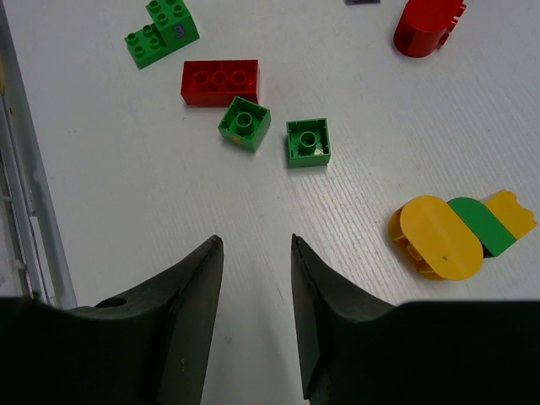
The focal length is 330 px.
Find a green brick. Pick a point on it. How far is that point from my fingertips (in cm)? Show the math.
Where the fingertips would meet: at (256, 244), depth ≈ 14.9 cm
Green brick: at (308, 141), depth ≈ 27.0 cm
Forward = object depth - fingertip depth = 27.0 - 14.9 = 12.1 cm
Right of the fingertips ≈ 3.7 cm
Down from the fingertips ≈ -7.1 cm
Straight-line distance = √(forward² + right² + down²) = √(12.1² + 3.7² + (-7.1)²) = 14.5 cm
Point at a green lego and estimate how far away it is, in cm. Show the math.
Pixel: (245, 124)
Opposite edges: (225, 113), (265, 133)
Apparent size = √((265 - 225)² + (133 - 113)²) = 45 px
True size ≈ 3.6 cm
Distance from the camera = focal length × true size / apparent size = 330 × 3.6 / 45 = 26.4 cm
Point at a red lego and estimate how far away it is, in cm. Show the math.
Pixel: (211, 82)
Opposite edges: (181, 83), (258, 83)
Apparent size = 258 - 181 = 77 px
True size ≈ 6.5 cm
Distance from the camera = focal length × true size / apparent size = 330 × 6.5 / 77 = 27.9 cm
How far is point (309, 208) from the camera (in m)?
0.267
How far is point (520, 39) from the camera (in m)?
0.286
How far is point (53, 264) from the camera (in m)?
0.291
